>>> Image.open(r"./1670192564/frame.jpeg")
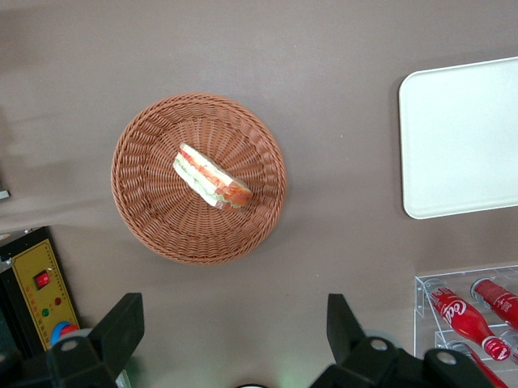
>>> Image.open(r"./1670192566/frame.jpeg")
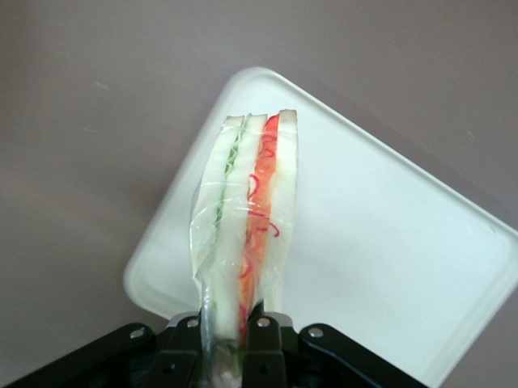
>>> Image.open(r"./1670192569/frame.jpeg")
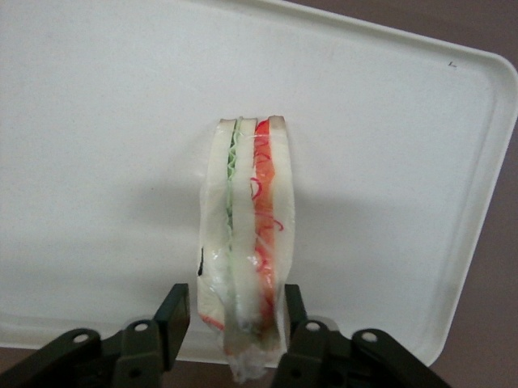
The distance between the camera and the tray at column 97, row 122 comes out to 209 millimetres.
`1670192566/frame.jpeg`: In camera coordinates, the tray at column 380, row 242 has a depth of 334 millimetres.
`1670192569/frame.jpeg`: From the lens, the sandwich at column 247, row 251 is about 156 millimetres away.
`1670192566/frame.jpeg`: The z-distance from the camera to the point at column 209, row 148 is 298 millimetres.
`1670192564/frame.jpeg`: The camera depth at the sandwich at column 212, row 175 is 483 millimetres.
